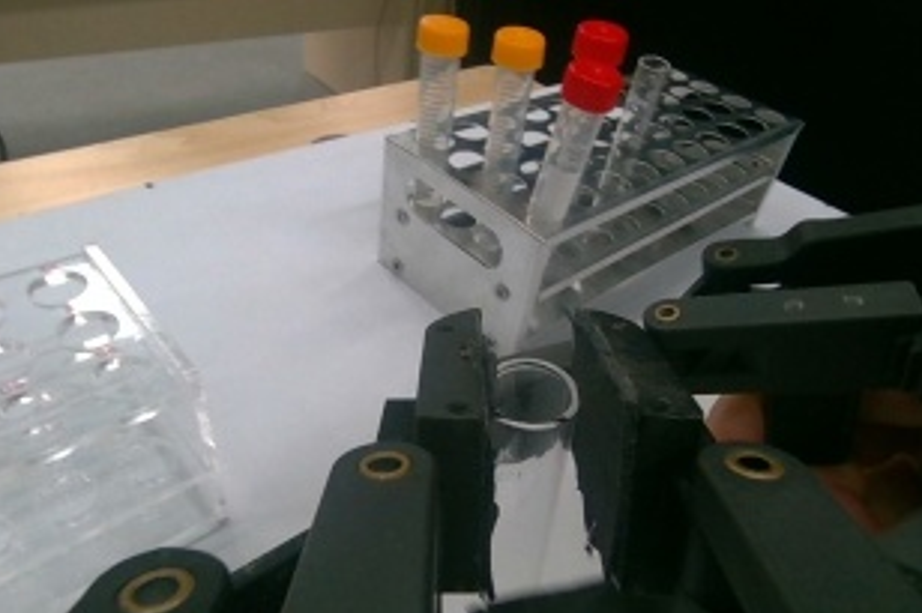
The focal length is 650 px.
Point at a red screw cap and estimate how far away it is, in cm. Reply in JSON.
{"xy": [591, 79], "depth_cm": 22.8}
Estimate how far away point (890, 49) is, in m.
0.881
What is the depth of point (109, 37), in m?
1.334
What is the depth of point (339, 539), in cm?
6.1
